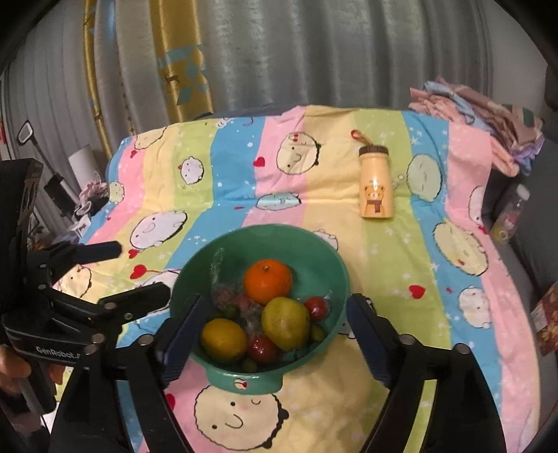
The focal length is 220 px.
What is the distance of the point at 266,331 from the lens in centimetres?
22.9

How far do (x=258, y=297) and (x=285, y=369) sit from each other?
0.12m

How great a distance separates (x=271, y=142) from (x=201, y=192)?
0.22 m

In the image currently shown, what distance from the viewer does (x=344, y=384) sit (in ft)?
0.63

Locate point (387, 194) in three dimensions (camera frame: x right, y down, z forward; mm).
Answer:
(204, -81, 358)

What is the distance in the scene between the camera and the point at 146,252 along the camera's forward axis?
413 millimetres

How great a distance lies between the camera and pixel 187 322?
0.277 ft

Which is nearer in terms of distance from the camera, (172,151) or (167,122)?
(172,151)

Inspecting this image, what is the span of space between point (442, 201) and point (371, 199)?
0.23m

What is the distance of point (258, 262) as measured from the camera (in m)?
0.29

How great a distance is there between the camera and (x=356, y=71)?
630 millimetres

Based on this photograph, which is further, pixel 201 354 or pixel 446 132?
pixel 446 132

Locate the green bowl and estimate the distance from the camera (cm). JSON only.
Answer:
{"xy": [223, 377], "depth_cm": 15.5}

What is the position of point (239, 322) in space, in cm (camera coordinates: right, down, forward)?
(-4.7, 10.3, 24.8)

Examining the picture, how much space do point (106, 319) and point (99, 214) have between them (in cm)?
69.0

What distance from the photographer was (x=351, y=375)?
0.655 feet

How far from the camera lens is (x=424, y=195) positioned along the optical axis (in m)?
0.41
